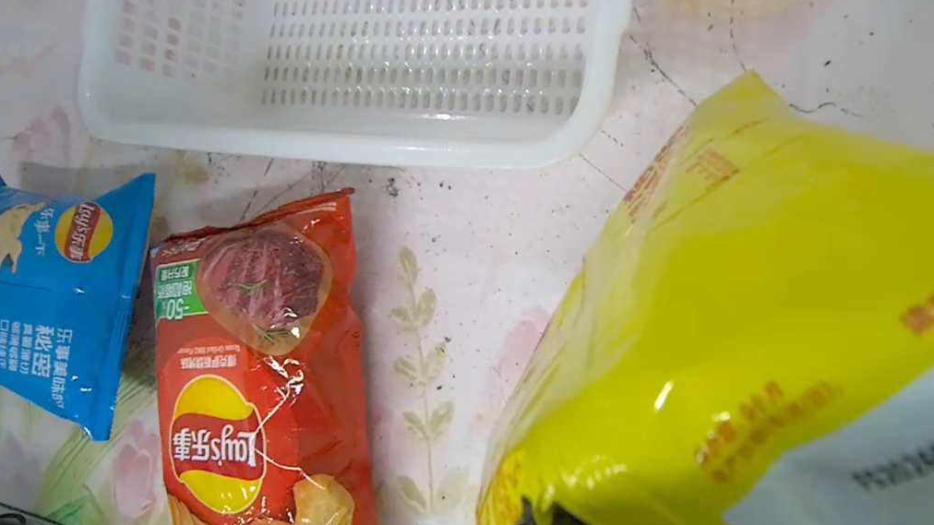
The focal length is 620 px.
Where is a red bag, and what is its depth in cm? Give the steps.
Pixel: (259, 324)
Opposite edges: (159, 405), (364, 385)
Apparent span = √((364 - 159)² + (405 - 385)²) = 206 px
True span ≈ 12.8 cm
Depth = focal length × true span / apparent span = 620 × 12.8 / 206 = 38.5 cm
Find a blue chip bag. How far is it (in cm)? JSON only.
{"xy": [50, 259], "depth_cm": 43.9}
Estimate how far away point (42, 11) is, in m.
0.58
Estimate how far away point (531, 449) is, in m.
0.10
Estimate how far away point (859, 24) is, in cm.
33.3
